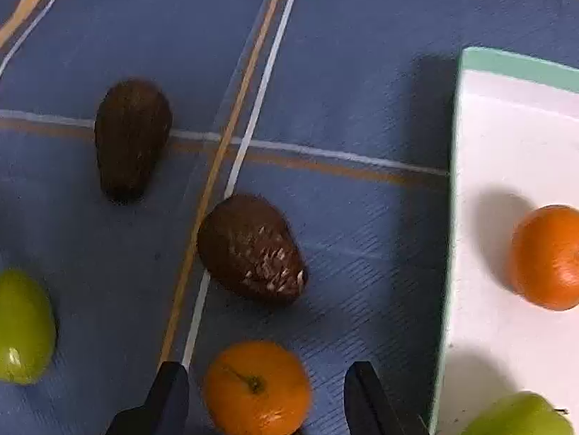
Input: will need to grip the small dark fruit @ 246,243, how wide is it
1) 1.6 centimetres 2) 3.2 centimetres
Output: 2
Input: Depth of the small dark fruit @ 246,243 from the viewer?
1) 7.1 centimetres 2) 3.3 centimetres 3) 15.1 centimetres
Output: 3
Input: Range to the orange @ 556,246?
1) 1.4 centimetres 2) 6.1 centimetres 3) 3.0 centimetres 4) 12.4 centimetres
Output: 4
